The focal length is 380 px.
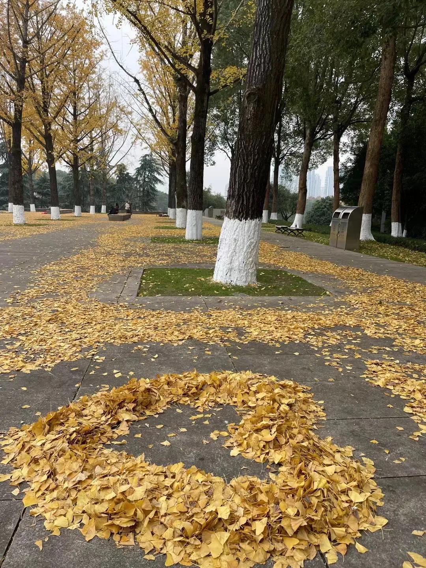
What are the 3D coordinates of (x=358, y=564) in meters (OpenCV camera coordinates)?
(0.59, 1.13, 1.55)

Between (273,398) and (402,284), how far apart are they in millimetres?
5809

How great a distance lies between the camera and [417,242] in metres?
15.1

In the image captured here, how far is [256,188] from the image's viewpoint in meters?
6.43

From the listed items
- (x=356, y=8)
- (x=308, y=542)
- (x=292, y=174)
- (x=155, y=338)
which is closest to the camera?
(x=308, y=542)

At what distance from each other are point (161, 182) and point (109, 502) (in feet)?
190

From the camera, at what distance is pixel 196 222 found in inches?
540

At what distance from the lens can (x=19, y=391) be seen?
286 cm

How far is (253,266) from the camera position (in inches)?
265

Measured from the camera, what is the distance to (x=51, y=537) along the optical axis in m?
1.63

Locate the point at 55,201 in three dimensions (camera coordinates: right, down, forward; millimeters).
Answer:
(-9707, -5103, 23703)

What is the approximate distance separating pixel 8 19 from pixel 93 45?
6.74 m

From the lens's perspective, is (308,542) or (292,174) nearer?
(308,542)

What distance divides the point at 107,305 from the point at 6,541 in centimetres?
382

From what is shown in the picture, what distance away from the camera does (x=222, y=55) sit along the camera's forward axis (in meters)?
24.0

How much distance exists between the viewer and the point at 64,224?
2189 cm

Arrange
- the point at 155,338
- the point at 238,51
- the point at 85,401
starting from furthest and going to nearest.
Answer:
the point at 238,51
the point at 155,338
the point at 85,401

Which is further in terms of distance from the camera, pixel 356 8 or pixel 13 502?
pixel 356 8

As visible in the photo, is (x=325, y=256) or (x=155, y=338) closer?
(x=155, y=338)

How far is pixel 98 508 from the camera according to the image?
1.72 metres

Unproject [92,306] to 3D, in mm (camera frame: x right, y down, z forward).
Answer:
(-1636, 308, 5211)

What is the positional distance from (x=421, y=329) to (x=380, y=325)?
1.50ft

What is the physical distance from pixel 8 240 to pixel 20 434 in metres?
12.1
